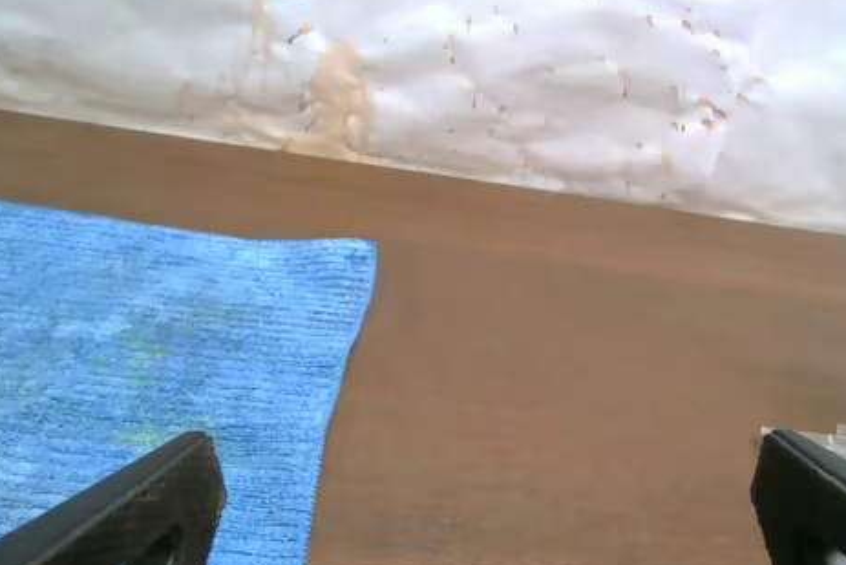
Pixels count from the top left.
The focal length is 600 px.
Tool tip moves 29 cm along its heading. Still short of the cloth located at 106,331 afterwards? no
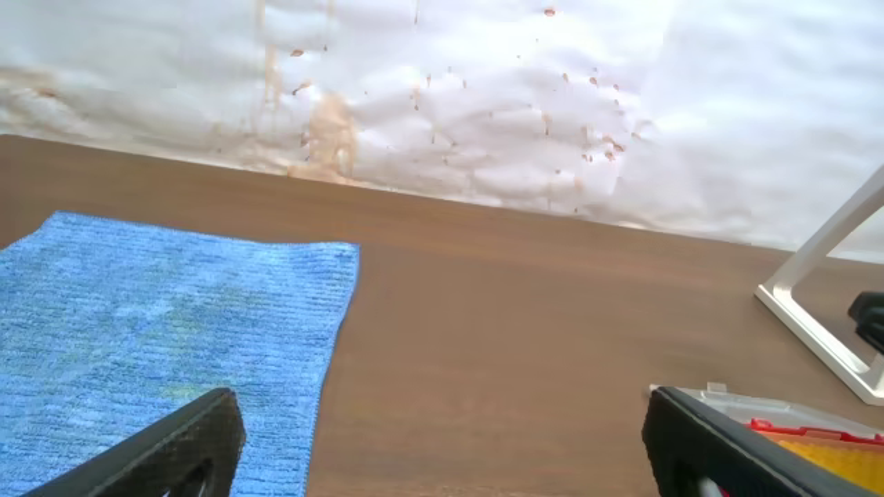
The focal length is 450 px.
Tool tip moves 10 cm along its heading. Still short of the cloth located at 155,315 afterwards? yes
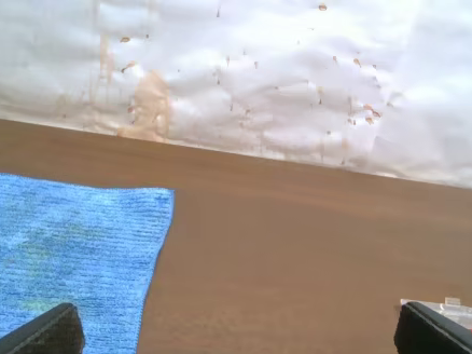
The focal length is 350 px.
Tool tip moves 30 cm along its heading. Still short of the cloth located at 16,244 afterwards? no
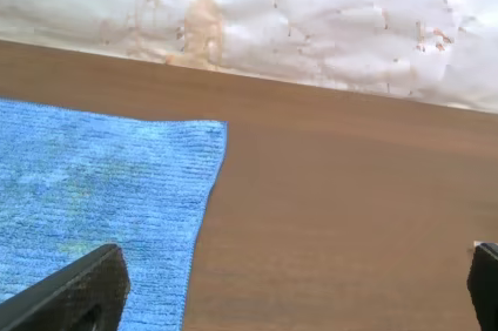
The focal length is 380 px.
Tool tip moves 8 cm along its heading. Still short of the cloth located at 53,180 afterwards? yes
